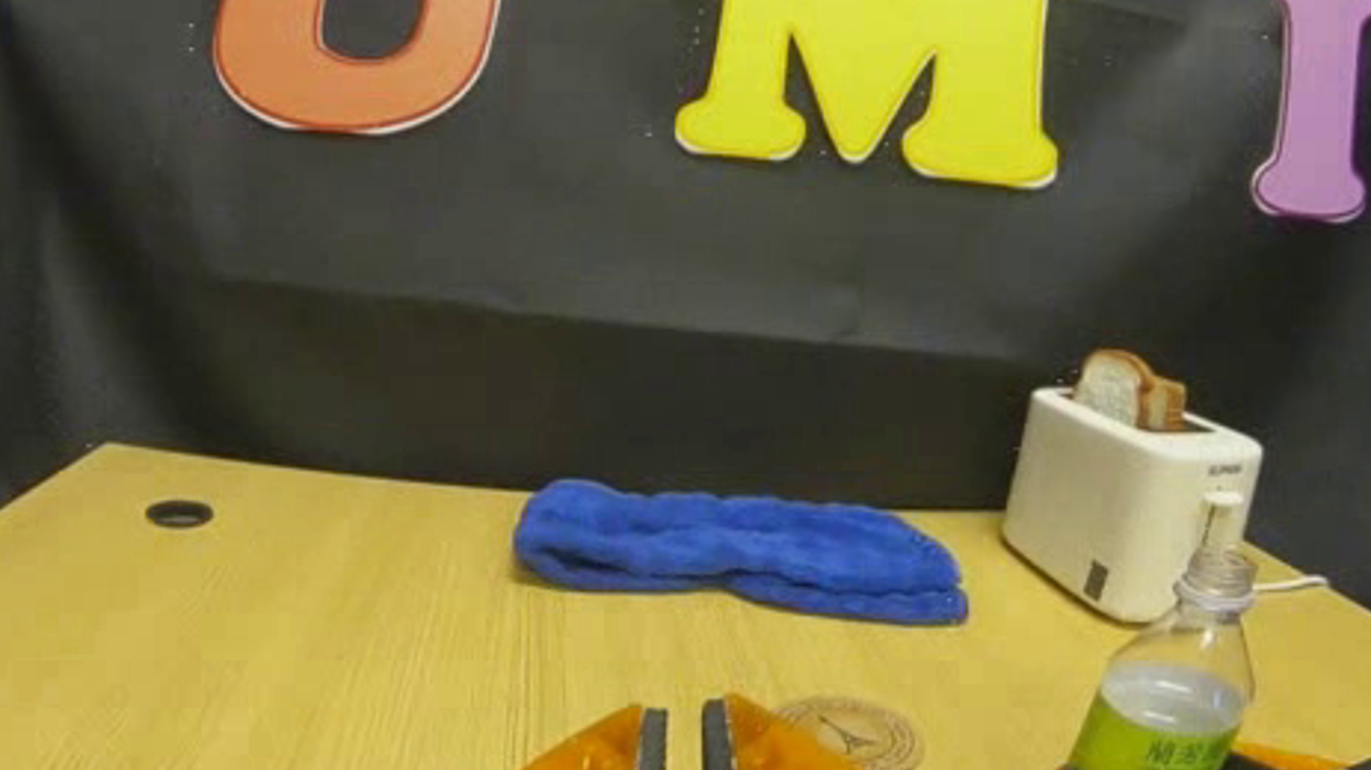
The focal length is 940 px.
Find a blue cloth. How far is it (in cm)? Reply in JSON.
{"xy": [735, 552], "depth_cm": 63.6}
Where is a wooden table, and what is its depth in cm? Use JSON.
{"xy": [111, 691], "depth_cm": 38.9}
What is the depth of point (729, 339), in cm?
77.4
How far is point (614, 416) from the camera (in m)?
0.784
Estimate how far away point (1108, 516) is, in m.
0.615
